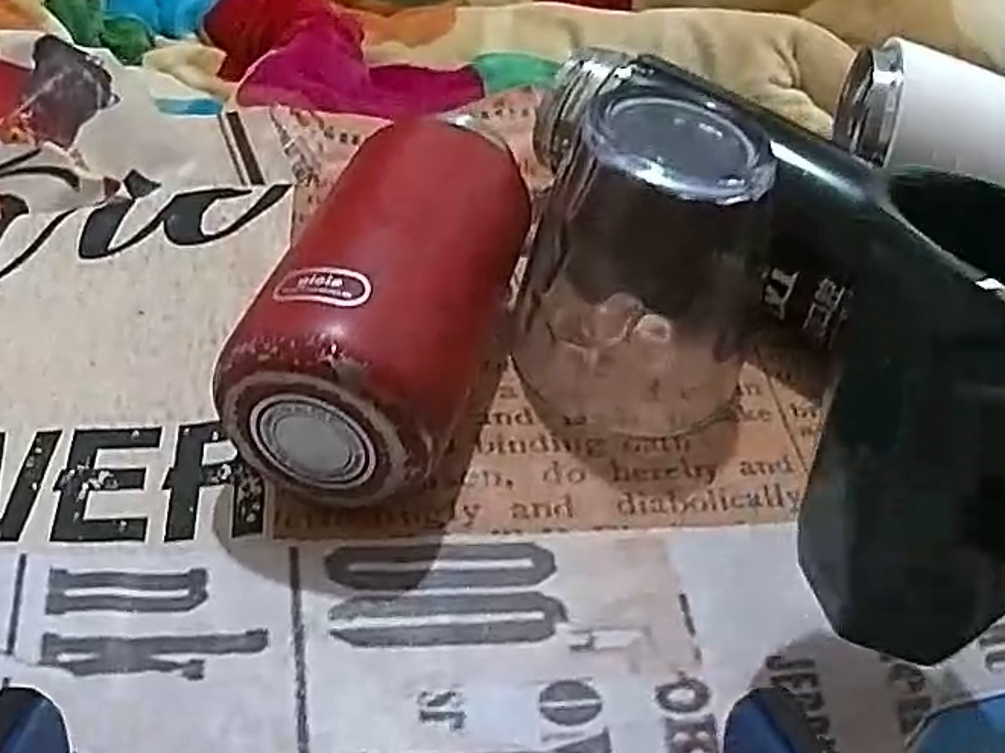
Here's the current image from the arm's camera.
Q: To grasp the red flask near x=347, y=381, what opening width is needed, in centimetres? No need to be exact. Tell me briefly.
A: roughly 6 centimeters
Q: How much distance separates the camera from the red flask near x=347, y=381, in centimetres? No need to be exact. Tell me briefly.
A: Approximately 21 centimeters.
